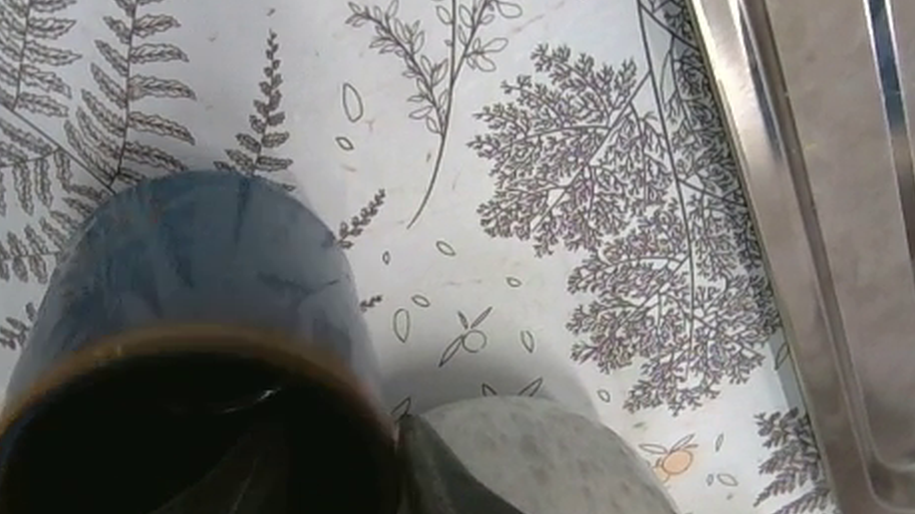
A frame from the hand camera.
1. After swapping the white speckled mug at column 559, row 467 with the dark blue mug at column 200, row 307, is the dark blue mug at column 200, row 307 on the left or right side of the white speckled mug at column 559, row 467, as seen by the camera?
right
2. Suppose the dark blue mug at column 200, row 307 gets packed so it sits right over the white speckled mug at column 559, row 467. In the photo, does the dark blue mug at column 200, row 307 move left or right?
right
